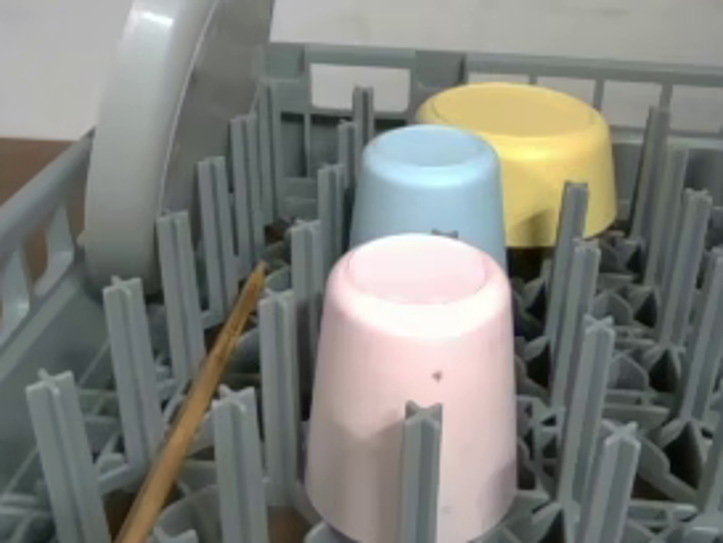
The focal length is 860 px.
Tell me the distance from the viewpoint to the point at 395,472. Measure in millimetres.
It's 265 mm away.

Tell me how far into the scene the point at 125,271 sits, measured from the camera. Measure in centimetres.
Its depth is about 33.3 cm.

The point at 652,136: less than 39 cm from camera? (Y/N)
N

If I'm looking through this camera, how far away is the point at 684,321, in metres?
Roughly 0.399 m from the viewpoint.

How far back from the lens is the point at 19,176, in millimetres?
603 mm from the camera.

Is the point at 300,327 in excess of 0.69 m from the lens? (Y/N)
N

